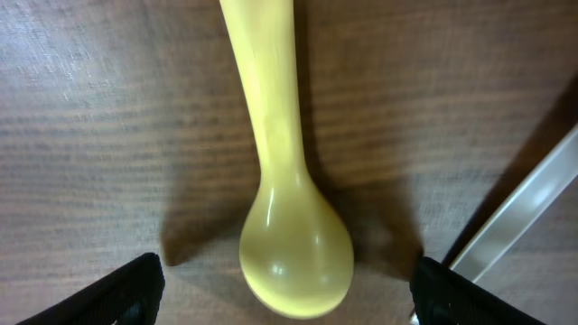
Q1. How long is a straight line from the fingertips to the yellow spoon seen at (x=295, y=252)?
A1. Looks like 0.012 metres.

